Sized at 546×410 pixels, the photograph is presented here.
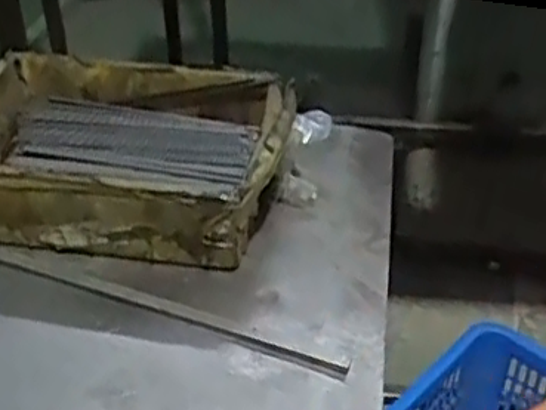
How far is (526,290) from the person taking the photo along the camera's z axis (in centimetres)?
147.3

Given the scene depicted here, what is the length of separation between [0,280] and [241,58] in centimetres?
155.0

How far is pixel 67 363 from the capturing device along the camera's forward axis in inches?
21.19

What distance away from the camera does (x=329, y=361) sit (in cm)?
55.7

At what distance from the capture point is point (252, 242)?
642mm

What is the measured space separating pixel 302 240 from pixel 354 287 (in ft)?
0.208

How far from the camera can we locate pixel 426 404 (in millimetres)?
1124

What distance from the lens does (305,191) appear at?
0.672 metres

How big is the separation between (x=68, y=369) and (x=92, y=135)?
22.7cm

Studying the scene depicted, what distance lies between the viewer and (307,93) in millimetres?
2077

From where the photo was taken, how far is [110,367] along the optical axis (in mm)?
540

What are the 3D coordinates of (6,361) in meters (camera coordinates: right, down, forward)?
(-0.170, 0.100, 0.536)

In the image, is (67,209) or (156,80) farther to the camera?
(156,80)

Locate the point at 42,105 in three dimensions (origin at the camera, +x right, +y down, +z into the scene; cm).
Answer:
(-19.8, -8.5, 72.1)

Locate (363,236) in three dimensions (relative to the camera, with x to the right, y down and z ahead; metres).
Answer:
(0.072, 0.025, 0.654)

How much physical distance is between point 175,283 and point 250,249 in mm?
63

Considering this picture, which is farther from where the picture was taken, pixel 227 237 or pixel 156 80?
pixel 156 80

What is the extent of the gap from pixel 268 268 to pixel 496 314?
1.032 m

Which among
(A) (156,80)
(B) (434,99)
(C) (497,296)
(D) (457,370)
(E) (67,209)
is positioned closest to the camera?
(E) (67,209)

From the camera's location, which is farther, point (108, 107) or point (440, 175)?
point (440, 175)

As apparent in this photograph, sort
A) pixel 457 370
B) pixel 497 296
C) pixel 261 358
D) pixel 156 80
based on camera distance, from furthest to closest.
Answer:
pixel 497 296 > pixel 457 370 > pixel 156 80 > pixel 261 358

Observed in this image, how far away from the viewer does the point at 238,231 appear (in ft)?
1.968

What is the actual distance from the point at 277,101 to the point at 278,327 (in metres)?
0.180
